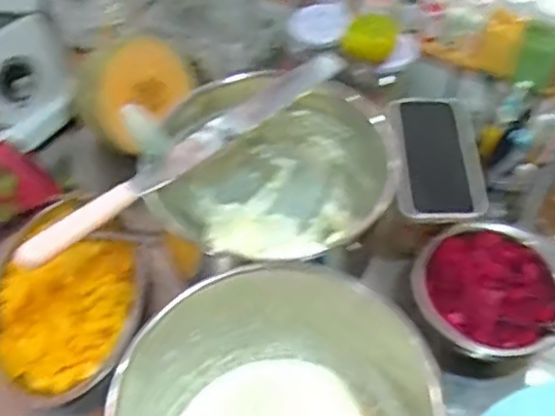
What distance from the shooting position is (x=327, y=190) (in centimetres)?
78.8

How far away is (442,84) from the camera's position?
2.828 feet

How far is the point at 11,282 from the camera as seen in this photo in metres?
0.759

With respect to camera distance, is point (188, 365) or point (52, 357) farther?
point (52, 357)

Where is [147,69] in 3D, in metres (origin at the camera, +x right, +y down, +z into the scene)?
(-0.166, -0.177, 0.875)

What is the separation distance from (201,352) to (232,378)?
0.351 feet

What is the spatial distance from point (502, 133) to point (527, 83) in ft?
0.255

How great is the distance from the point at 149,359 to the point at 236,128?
0.236 meters

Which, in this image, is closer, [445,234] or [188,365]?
[188,365]

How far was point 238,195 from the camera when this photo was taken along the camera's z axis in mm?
809

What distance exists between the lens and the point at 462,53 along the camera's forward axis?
0.827m

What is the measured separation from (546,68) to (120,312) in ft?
1.818

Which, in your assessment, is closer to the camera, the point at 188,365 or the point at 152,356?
the point at 152,356

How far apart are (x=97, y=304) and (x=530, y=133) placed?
0.514 m

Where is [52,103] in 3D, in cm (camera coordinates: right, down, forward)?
(-30.5, -14.2, 93.4)

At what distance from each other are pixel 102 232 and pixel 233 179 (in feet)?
0.547

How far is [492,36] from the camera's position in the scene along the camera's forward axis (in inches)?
31.27

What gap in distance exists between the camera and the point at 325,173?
30.65 inches

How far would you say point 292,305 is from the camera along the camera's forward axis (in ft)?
2.038

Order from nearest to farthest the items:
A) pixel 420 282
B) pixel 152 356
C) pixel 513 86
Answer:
pixel 152 356, pixel 420 282, pixel 513 86

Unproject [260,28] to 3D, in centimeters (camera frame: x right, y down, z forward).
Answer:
(-2.3, -25.0, 95.4)

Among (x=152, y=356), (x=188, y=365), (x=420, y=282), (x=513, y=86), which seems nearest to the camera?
(x=152, y=356)

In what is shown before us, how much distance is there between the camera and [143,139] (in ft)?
2.076
